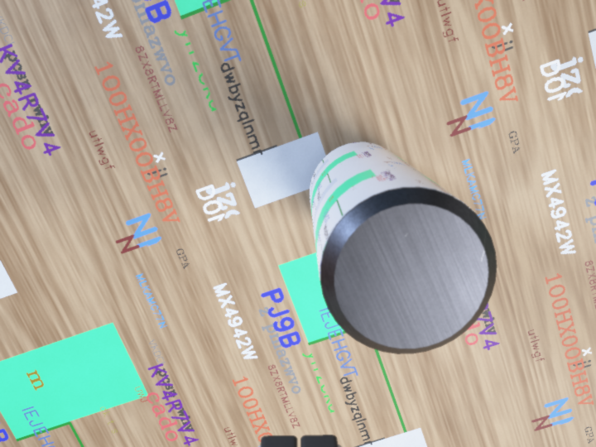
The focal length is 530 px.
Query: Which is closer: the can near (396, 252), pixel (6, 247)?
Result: That's the can near (396, 252).
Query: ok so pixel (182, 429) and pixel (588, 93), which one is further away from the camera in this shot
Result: Pixel (182, 429) lies farther out.
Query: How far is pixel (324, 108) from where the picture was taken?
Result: Roughly 274 millimetres from the viewpoint.
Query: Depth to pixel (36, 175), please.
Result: Its depth is about 282 millimetres.
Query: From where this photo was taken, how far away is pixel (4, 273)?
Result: 296 millimetres, roughly.
